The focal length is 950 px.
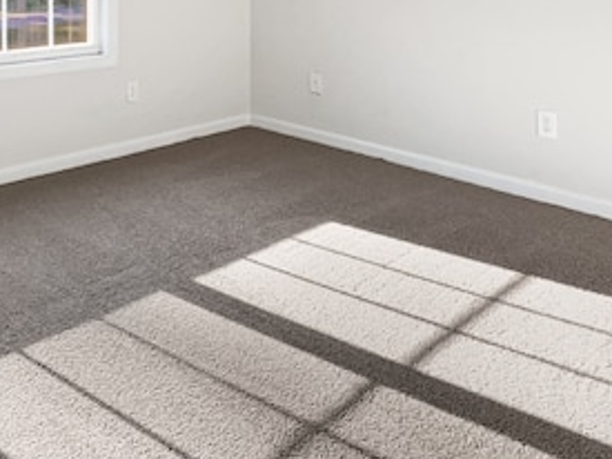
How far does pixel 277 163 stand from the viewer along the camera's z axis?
564 centimetres

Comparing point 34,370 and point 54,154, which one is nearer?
point 34,370

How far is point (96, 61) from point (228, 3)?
1205 millimetres

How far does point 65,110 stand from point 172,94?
0.90m

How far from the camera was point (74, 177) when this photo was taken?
5132mm

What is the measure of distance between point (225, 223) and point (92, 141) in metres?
1.36

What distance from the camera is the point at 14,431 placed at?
2.48 meters

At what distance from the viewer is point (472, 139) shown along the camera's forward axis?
5.41 meters

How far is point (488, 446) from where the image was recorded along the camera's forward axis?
2633 mm

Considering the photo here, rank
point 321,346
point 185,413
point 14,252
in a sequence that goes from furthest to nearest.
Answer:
point 14,252 > point 321,346 > point 185,413

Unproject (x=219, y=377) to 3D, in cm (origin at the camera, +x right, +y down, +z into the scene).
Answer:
(-27, 46, 292)

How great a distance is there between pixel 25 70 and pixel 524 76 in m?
2.59

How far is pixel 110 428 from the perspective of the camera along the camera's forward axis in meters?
2.54

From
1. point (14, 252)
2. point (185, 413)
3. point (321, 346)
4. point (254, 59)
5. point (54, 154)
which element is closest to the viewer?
point (185, 413)

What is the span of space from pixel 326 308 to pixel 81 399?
44.9 inches

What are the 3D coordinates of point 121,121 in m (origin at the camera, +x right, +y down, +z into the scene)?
(-1.10, -0.64, 5.62)

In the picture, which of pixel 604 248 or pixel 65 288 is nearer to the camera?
pixel 65 288

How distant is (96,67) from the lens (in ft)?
17.6

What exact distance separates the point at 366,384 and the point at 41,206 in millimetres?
2261

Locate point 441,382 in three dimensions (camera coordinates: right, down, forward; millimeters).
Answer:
(412, 475, 3021)

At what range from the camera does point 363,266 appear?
13.3 ft

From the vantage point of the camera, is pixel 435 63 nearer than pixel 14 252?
No

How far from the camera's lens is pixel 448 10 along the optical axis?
5393 mm
